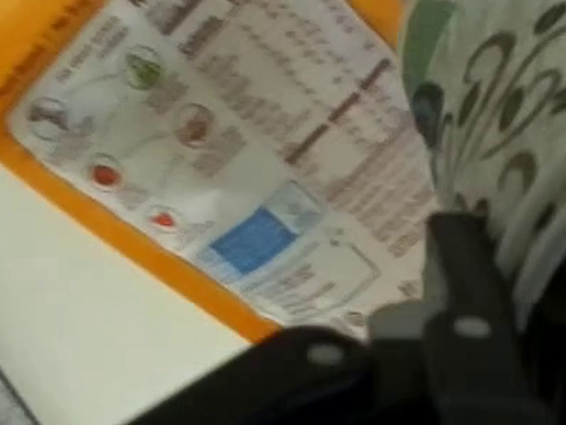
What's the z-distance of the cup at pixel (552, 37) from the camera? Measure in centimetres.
17.3 cm
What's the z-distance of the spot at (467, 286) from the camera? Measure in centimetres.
14.2 cm
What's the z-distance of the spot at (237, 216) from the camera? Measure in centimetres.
36.0 cm
